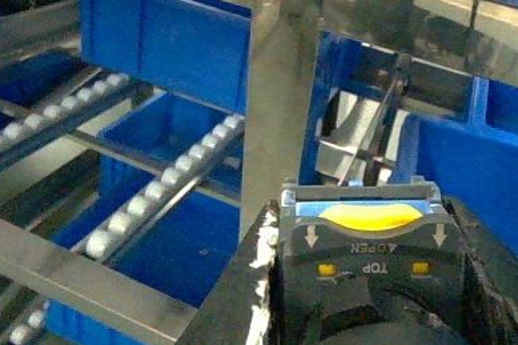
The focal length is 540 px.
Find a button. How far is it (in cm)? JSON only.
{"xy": [357, 217], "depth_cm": 8.6}
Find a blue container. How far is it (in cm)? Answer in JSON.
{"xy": [176, 41], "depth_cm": 86.6}
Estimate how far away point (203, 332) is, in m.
0.067
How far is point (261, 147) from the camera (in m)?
0.314
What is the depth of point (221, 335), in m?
0.066
